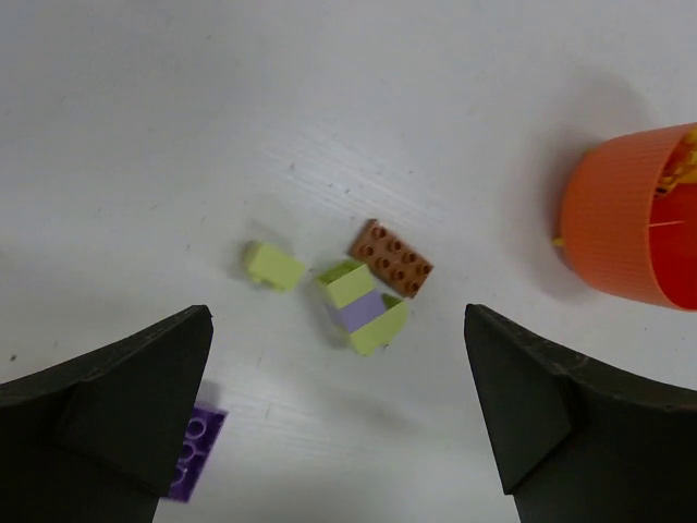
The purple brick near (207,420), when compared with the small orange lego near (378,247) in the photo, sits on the left.
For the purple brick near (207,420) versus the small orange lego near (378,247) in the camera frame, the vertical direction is down.
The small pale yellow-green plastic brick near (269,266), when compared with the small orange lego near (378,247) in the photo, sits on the left.
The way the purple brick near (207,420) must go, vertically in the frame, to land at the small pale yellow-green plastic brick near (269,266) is up.
